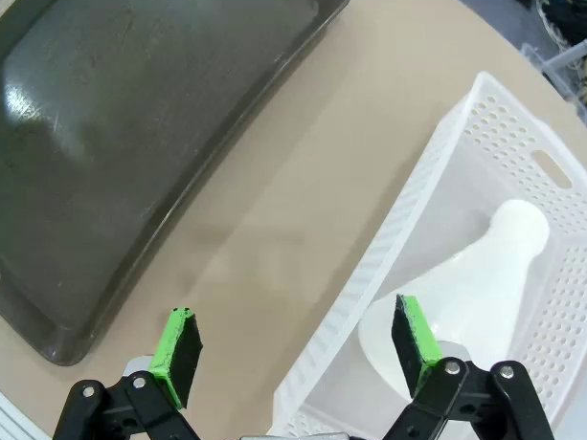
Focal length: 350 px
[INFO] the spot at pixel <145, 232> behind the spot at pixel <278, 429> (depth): 6.7 cm
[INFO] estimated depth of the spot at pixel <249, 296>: 24.2 cm
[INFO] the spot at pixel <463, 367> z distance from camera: 8.6 cm
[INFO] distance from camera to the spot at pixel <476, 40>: 30.3 cm
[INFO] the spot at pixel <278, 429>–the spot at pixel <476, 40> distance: 39.6 cm
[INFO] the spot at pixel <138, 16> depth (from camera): 25.0 cm
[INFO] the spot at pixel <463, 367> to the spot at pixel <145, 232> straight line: 21.4 cm
